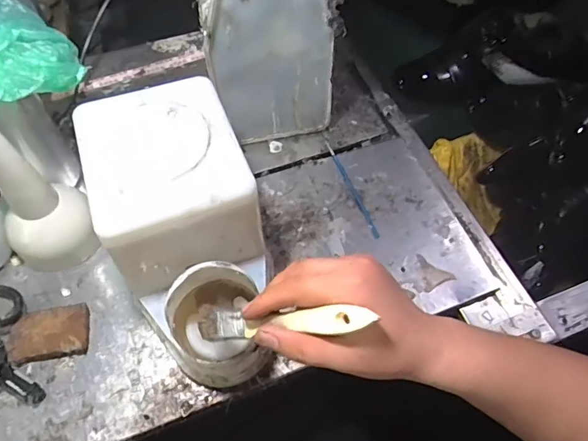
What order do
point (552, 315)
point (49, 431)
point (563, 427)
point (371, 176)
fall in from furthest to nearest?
point (371, 176)
point (552, 315)
point (49, 431)
point (563, 427)

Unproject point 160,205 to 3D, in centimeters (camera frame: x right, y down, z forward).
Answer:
(-10.5, -1.2, 36.6)

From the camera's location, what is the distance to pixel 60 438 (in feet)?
1.37

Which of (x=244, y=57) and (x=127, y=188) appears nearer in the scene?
(x=127, y=188)

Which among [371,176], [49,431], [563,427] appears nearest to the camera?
[563,427]

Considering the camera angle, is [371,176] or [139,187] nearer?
[139,187]

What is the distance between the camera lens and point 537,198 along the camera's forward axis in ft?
2.12

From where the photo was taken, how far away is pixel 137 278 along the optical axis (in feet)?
1.36

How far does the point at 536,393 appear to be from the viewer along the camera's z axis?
0.32m

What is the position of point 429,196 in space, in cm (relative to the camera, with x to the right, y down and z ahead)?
(16.8, -3.0, 56.1)

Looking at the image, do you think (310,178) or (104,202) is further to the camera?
(310,178)

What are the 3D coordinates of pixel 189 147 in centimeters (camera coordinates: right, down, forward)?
(-8.9, -6.3, 39.1)

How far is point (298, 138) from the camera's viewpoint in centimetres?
61.5

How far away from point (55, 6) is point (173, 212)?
0.78 meters

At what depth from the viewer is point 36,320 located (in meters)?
0.46

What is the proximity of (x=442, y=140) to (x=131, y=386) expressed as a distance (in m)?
0.50

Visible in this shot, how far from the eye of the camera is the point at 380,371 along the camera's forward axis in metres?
0.31

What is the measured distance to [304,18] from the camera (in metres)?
0.48

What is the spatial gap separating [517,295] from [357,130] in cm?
28.8

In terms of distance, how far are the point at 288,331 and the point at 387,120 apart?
0.42 metres

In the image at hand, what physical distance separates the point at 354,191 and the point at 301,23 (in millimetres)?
202

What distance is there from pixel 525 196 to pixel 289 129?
36.6 centimetres

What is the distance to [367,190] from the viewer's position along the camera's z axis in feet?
1.84
